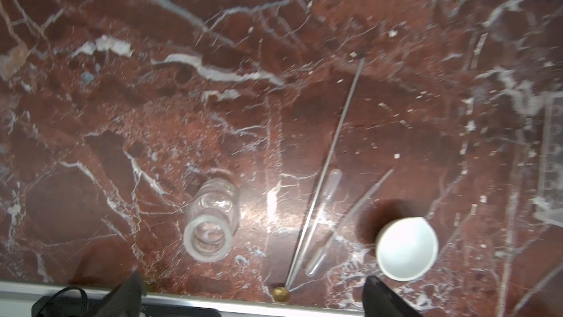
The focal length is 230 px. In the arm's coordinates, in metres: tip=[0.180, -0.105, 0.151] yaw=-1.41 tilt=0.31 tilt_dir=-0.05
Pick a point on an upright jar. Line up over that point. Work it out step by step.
Upright jar: pixel (210, 226)
Where the gripper would land: (238, 189)
Error right in the image ≈ -0.023 m
Error up in the image ≈ -0.006 m
Image right, in the arm's axes = (cos(yaw), sin(yaw)) = (cos(-1.41), sin(-1.41)) = (0.160, -0.987)
Image up, in the arm's axes = (-sin(yaw), cos(yaw)) = (0.987, 0.160)
Move = error right × image right + error up × image up = -0.023 × (0.160, -0.987) + (-0.006) × (0.987, 0.160) = (-0.010, 0.022) m
Goal = tip + move = (0.180, -0.105) + (-0.010, 0.022) = (0.170, -0.083) m
Distance to move = √((-0.010)² + 0.022²) = 0.024 m
Lined up before moving (within 0.02 m)? 0.024 ≥ 0.02, so no
